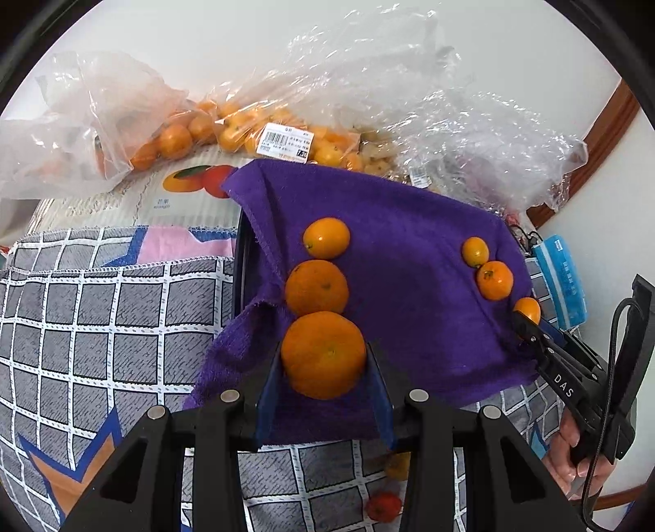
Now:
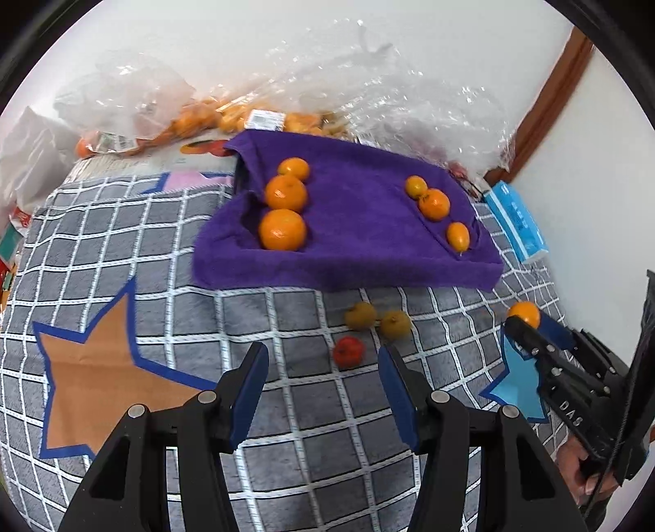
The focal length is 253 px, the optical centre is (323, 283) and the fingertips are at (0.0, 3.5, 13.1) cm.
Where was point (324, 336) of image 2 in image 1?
[358, 487]
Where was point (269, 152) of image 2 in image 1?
[289, 197]
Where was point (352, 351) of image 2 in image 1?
[389, 511]
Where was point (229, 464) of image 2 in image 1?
out of view
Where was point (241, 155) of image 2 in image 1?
[246, 214]
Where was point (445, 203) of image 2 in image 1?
[509, 281]
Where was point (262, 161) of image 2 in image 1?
[279, 213]
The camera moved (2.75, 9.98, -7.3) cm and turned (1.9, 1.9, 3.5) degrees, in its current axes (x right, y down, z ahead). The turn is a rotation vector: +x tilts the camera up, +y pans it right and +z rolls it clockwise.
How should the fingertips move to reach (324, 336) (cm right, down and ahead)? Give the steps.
In image 1: (358, 487)
Lens distortion: too large to triangulate
Depth by eye ≈ 19.7 cm
Right of the camera = (x - centre x) * depth / focal length = (324 - 323) * 19.7 / 253 = 0.1 cm
Down from the camera = (y - centre y) * depth / focal length = (336 - 283) * 19.7 / 253 = 4.1 cm
From the fingertips = (right, down, depth) - fingertips = (0.1, 4.1, 19.7) - (0.0, 3.5, 13.1) = (0.1, 0.6, 6.6) cm
Between the fingers? no
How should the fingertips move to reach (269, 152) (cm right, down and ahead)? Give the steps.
In image 1: (289, 197)
Lens distortion: too large to triangulate
Depth by eye ≈ 27.9 cm
Right of the camera ≈ -6.7 cm
Down from the camera ≈ -16.4 cm
From the fingertips = (right, down, depth) - fingertips = (-6.7, -16.4, 27.9) - (0.0, 3.5, 13.1) = (-6.7, -19.9, 14.8) cm
Between the fingers? no
